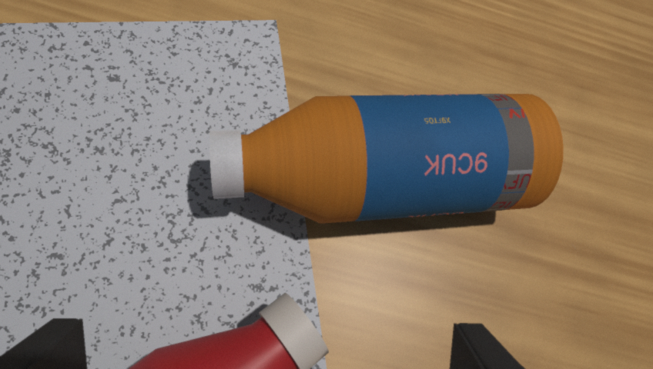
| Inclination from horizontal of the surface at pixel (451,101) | 36° |
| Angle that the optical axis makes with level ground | 69° |
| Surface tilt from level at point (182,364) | 48° |
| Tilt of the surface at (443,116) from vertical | 75° |
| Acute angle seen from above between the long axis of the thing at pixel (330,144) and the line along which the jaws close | 7° |
